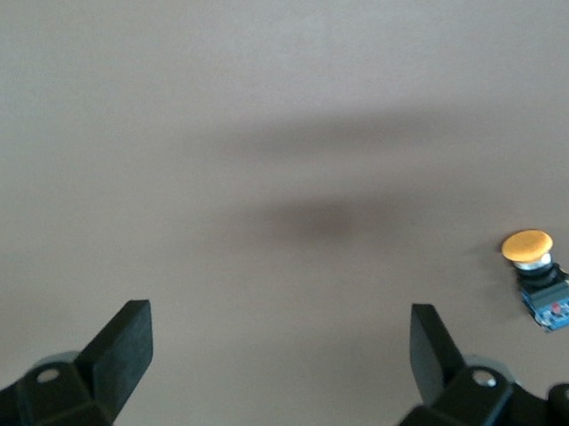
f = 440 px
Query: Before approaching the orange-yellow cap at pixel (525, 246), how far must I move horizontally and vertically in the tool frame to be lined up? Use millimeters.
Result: 185 mm to the right, 38 mm down
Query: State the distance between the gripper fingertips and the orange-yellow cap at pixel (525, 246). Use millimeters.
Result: about 268 mm
